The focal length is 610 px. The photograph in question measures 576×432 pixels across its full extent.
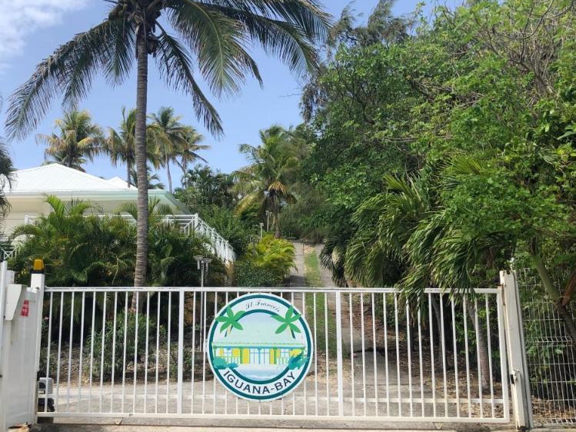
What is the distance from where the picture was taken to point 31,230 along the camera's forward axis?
17941 millimetres

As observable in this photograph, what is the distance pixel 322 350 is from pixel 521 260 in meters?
7.47

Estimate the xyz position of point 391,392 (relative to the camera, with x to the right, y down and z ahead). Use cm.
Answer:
(182, 314, 1112)

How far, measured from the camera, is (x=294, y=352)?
308 inches

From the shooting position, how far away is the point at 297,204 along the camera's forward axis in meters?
39.4

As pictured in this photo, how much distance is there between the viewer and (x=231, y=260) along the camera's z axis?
24.0 metres

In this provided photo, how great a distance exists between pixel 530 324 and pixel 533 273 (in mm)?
919

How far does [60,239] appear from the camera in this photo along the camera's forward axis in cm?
1756

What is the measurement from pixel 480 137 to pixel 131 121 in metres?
37.5

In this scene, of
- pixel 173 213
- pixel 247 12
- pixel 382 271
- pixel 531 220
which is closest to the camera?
pixel 531 220

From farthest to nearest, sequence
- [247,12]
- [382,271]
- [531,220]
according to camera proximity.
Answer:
[247,12] → [382,271] → [531,220]

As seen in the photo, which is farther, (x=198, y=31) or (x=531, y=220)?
(x=198, y=31)

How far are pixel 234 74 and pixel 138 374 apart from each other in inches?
275

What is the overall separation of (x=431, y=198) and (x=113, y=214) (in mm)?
12129

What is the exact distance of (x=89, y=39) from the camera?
612 inches

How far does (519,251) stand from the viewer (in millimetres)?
6731

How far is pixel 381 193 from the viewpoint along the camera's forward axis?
13.0 metres

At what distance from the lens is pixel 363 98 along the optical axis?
14613 mm

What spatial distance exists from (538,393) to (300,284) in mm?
25367

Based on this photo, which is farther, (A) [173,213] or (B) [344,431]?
(A) [173,213]

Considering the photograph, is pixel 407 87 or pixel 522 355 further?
pixel 407 87

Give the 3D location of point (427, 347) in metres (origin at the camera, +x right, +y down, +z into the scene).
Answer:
(3.24, 3.08, 14.73)

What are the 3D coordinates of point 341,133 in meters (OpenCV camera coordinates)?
(1.27, -1.99, 14.99)
